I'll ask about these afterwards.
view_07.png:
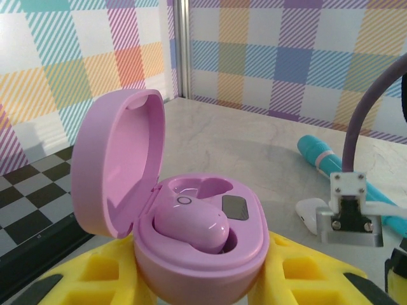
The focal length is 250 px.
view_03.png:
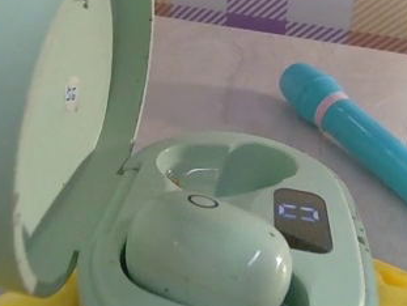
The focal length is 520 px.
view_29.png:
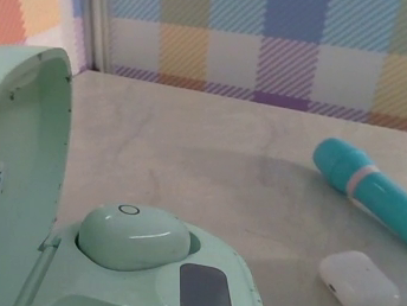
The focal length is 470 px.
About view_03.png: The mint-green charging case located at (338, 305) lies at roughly 6.3 cm from the camera.
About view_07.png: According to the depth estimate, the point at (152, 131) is 10.3 cm from the camera.
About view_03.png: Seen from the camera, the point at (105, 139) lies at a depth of 9.0 cm.
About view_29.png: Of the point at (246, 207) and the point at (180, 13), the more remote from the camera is the point at (180, 13).
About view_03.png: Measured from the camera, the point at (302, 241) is 7.4 cm away.
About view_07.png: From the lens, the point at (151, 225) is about 6.8 cm away.
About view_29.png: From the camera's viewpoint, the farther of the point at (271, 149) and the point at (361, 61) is the point at (361, 61).
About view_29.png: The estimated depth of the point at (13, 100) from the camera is 7.6 cm.
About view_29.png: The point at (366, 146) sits 61.0 cm from the camera.
